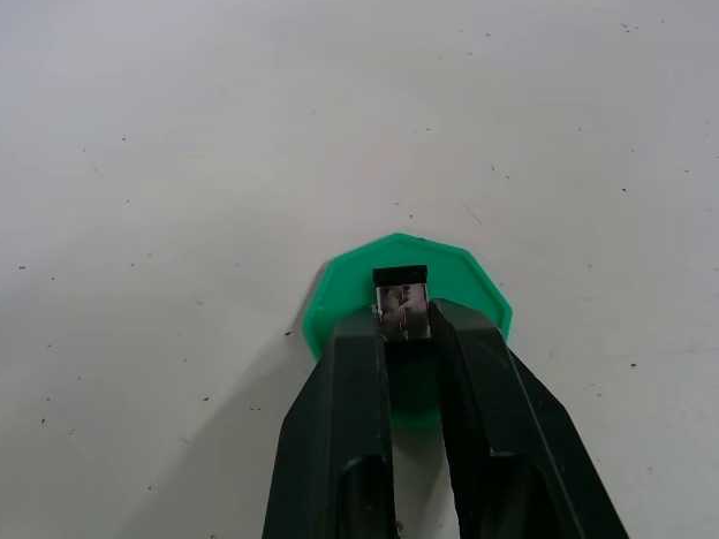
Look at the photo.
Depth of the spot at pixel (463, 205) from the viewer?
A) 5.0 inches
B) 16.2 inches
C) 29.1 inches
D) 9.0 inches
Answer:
A
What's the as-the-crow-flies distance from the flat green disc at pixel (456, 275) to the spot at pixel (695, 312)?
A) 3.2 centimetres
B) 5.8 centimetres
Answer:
B
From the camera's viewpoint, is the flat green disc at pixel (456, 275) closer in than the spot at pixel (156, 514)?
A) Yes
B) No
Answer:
B
